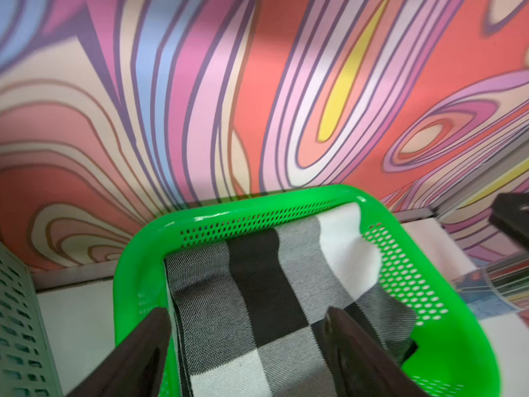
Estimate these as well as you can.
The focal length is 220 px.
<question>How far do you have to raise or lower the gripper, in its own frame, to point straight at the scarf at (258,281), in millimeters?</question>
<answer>Down: 147 millimeters.</answer>
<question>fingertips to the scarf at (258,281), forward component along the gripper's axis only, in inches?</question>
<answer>6.2 inches.</answer>
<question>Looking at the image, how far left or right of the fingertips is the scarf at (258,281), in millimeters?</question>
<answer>Right: 17 millimeters.</answer>
